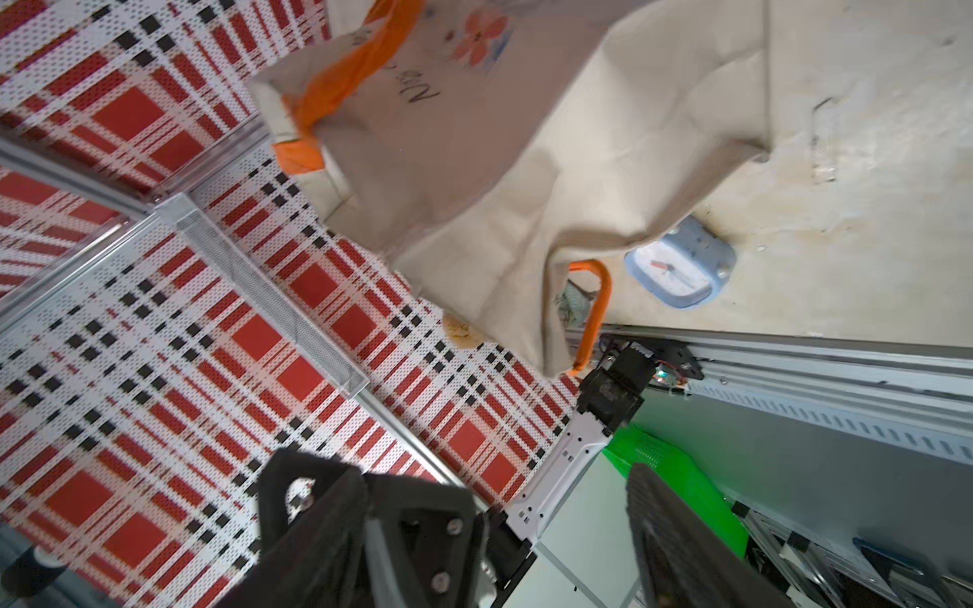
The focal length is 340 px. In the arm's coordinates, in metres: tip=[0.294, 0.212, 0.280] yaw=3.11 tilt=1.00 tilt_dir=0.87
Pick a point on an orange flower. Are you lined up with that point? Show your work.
Orange flower: pixel (480, 34)
Spot straight below the gripper: (880, 16)
Error right in the image: about -0.158 m
Error up in the image: about -0.021 m
Image right, in the arm's axes = (cos(yaw), sin(yaw)) = (cos(3.11), sin(3.11)) = (-1.000, 0.032)
Image up, in the arm's axes = (-sin(yaw), cos(yaw)) = (-0.032, -1.000)
Move = error right * image right + error up * image up = -0.158 * (-1.000, 0.032) + (-0.021) * (-0.032, -1.000) = (0.159, 0.016) m
Target = tip + move = (0.294, 0.212) + (0.159, 0.016) = (0.453, 0.228) m
Length of the move = sqrt(0.159^2 + 0.016^2) = 0.160 m
Lined up (within 0.02 m)? 0.160 >= 0.02, so no
